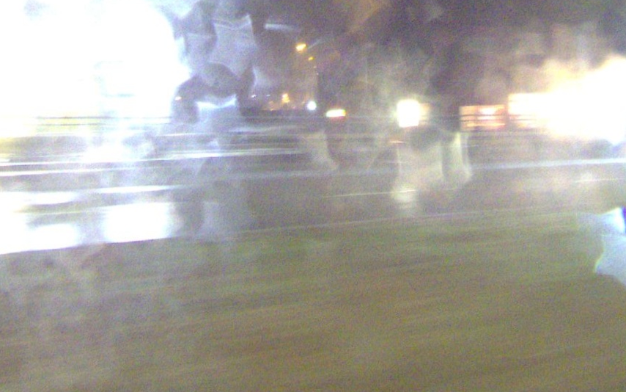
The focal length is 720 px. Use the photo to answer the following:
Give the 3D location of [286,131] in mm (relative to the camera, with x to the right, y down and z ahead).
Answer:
(-613, -1445, 16632)

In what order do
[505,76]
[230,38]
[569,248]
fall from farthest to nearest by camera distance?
[505,76], [230,38], [569,248]

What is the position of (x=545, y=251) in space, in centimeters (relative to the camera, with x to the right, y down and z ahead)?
(217, 48, 703)

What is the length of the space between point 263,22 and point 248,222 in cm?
1003

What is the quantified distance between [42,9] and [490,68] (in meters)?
20.6

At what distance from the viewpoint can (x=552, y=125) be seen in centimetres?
2123

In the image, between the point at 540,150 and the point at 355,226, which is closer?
the point at 355,226

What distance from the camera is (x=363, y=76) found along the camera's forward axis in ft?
123

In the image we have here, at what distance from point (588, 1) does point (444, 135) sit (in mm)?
7182

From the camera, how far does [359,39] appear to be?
123ft

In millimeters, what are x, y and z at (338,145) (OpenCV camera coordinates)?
(858, -1654, 24693)

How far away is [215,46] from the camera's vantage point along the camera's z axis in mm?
16259

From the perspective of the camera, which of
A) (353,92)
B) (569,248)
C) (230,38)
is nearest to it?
(569,248)

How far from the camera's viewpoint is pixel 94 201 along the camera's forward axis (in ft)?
36.1

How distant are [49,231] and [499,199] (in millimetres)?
5899

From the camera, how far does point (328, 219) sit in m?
8.36

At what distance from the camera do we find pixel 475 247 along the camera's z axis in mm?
7180

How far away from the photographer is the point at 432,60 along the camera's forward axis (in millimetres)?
33093

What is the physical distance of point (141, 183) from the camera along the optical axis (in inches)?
550

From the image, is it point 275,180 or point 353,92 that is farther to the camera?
point 353,92

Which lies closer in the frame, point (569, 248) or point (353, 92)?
point (569, 248)

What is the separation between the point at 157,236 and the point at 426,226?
2973mm

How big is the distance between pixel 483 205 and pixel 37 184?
8017 mm
